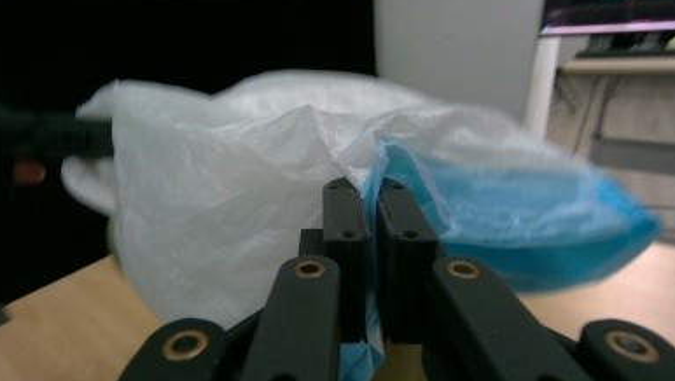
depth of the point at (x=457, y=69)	1.79 m
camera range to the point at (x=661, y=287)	0.41 m
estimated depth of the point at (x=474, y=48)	1.72 m
